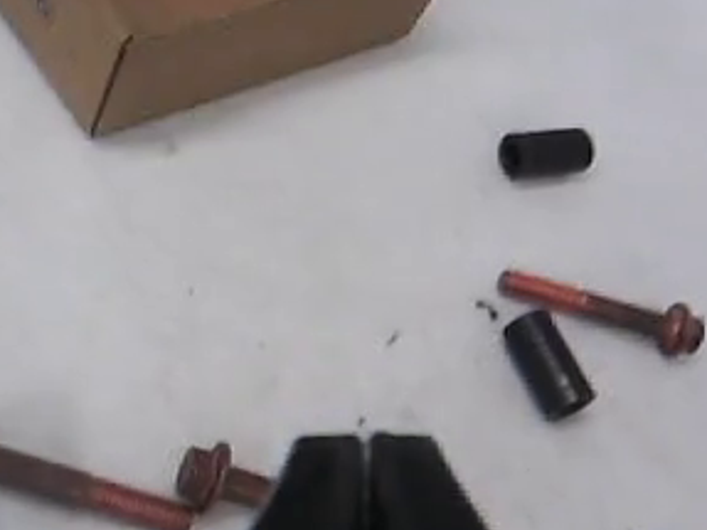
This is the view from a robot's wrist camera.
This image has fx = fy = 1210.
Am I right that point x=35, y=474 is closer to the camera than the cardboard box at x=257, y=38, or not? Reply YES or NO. YES
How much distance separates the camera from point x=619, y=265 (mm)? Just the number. 447
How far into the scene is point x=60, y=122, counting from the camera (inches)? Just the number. 15.1
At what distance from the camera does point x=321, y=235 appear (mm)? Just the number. 400
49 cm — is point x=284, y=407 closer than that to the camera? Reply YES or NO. YES
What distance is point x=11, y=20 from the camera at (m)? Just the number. 0.392
